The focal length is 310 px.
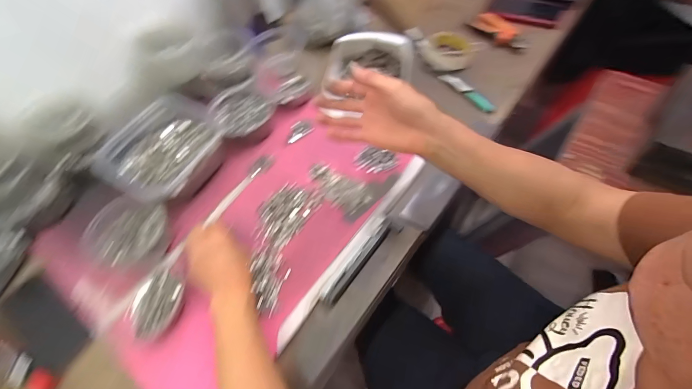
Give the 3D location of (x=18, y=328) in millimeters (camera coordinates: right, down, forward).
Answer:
(-471, 193, 443)

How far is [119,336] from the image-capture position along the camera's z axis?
41.8 centimetres

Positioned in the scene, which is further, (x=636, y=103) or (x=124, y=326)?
(x=636, y=103)

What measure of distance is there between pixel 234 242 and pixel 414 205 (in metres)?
0.279

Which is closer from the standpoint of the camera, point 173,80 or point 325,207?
point 325,207

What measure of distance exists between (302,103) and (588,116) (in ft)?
1.837

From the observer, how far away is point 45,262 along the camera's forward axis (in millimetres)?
492

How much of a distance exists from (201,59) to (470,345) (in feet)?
2.318

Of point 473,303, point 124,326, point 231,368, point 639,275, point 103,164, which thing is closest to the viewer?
point 639,275

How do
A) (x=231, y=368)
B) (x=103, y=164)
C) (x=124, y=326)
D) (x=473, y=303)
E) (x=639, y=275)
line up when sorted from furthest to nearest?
(x=473, y=303), (x=103, y=164), (x=124, y=326), (x=231, y=368), (x=639, y=275)

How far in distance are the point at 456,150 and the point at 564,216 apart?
0.505 ft

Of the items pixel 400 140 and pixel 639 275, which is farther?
pixel 400 140

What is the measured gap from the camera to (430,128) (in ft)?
1.109

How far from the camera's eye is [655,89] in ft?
1.999

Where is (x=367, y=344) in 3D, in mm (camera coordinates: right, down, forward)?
(42, 294, 604)

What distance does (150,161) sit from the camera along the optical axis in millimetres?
525

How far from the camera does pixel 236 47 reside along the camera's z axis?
61.3 cm

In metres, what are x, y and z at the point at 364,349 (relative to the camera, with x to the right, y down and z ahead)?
(0.036, 0.301, 0.598)

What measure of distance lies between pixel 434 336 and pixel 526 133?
3.845ft

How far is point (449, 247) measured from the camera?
629 millimetres

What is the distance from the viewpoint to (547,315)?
1.708ft

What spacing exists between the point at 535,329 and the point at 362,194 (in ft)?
1.198

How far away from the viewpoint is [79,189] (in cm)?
54.4
